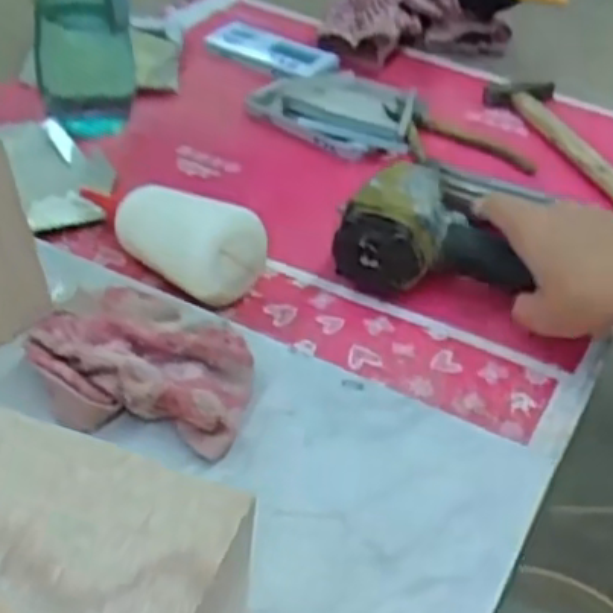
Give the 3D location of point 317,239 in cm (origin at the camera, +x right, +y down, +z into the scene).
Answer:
(0.8, -4.8, 64.8)

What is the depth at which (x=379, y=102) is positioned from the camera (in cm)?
84.8

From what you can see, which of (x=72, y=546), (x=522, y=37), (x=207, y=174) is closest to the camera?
(x=72, y=546)

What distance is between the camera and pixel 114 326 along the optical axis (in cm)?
50.5

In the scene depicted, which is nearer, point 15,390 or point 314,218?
point 15,390

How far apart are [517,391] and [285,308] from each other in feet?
0.528

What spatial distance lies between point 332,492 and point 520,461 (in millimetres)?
110

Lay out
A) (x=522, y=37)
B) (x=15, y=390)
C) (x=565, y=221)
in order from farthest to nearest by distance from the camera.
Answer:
(x=522, y=37) > (x=565, y=221) > (x=15, y=390)

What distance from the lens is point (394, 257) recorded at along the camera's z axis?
1.933ft

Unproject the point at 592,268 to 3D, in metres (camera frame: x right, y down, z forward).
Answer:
(0.165, -0.022, 0.516)

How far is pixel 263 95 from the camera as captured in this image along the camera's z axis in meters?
0.840

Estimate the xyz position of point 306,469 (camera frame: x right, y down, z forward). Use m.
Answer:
(0.000, 0.086, 0.473)

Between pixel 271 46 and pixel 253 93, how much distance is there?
0.084m

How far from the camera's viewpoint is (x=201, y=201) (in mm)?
589

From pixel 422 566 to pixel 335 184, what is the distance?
36.1cm

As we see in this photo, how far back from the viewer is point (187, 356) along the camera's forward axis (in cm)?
50.0

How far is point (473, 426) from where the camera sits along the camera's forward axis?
0.511m

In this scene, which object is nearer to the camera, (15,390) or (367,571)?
(367,571)

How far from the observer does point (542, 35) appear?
0.987m

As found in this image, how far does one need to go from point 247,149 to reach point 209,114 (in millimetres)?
63

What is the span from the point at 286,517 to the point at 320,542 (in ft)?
0.068

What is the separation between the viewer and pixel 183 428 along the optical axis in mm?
477

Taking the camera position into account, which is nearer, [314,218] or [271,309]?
[271,309]
